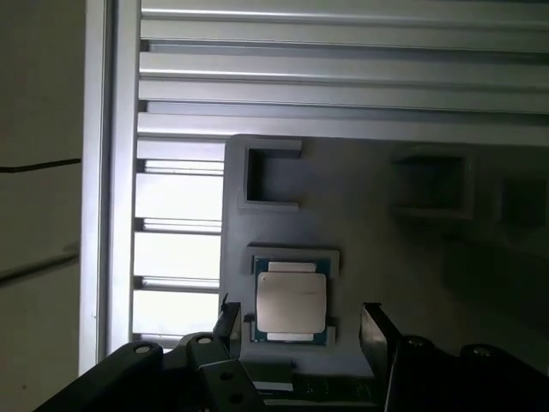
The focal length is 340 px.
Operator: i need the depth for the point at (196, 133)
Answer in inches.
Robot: 8.8in
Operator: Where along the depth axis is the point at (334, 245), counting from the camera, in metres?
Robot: 0.219m
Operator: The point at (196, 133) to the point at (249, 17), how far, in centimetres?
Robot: 8.4cm
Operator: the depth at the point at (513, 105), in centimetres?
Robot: 22.1cm
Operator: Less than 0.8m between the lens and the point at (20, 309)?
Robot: No
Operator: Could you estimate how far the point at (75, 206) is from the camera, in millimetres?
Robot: 1057mm
